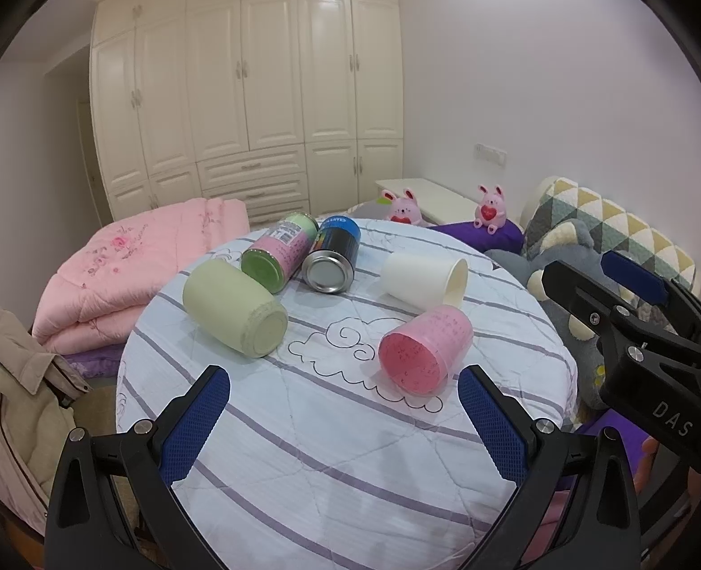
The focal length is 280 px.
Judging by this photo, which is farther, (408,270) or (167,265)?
(167,265)

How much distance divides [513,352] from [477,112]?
4.823 feet

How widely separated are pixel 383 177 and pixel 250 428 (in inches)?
86.83

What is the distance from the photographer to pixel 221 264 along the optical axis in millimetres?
277

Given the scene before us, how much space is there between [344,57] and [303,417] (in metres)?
2.167

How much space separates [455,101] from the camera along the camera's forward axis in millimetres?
1305

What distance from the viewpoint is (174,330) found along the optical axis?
288 millimetres

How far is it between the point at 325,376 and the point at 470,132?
1576 mm

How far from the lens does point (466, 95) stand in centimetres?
120.4

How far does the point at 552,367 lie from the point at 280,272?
0.335 metres

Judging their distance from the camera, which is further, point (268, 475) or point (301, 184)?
point (301, 184)

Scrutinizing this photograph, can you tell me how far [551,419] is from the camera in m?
0.184

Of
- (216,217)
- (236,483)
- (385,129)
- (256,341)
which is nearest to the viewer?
(236,483)

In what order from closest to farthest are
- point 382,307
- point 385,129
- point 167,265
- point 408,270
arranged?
point 408,270
point 382,307
point 167,265
point 385,129

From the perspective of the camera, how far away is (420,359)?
20.8cm

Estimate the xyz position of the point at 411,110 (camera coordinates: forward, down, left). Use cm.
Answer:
(176.0, -131.9, -47.0)

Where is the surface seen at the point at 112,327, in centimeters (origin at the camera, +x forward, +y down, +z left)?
(64.2, 13.5, 77.1)

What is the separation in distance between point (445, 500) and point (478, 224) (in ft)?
2.893

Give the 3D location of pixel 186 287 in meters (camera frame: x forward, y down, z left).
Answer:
(0.259, 0.002, 0.175)

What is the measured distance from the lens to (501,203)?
808 mm

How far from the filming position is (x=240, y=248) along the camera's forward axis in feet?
1.484

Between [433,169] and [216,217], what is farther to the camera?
[433,169]

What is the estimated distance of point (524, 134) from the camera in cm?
94.7
